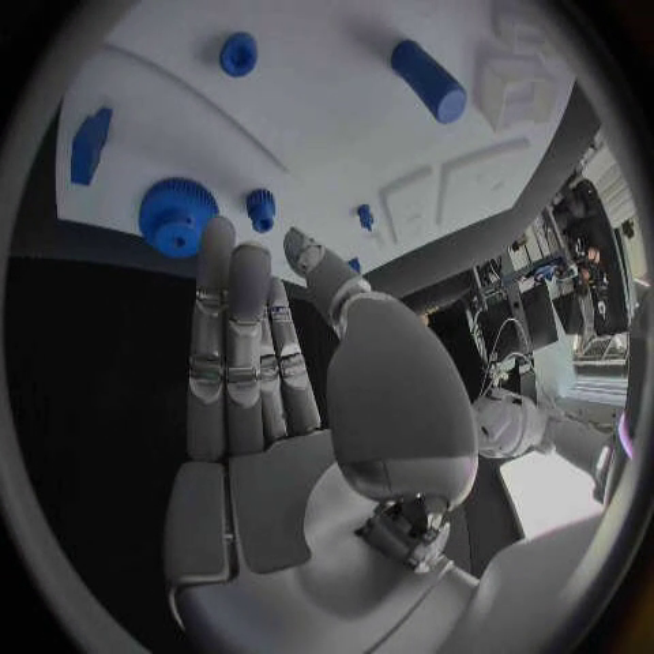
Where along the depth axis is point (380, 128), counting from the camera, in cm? Estimated at 8.7 cm.
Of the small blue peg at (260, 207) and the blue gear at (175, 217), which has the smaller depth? Going with the blue gear.
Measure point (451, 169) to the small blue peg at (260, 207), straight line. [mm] 172 mm
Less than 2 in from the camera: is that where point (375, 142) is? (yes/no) no
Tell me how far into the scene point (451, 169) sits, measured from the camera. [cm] Its depth is about 12.2 cm.
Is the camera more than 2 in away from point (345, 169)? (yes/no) yes
